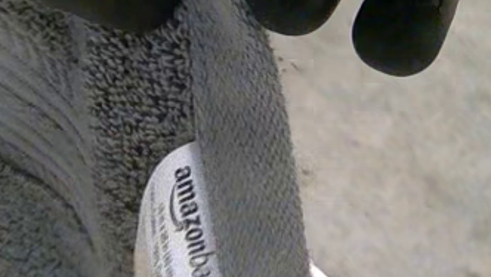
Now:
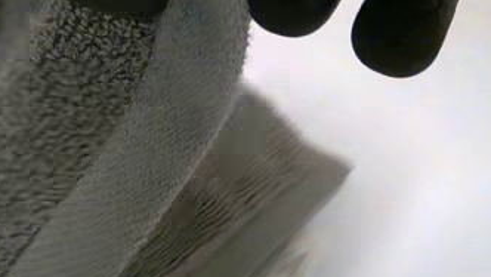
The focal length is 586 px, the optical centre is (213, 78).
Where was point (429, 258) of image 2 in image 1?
out of view
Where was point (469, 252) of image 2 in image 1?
out of view
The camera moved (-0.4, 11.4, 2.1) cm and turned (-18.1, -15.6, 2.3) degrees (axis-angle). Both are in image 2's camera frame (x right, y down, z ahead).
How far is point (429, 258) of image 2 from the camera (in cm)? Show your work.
Match in image 1: out of view, so can't triangulate
Depth: about 31.8 cm
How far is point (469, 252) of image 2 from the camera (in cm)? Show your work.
Match in image 1: out of view, so can't triangulate
Depth: about 32.8 cm
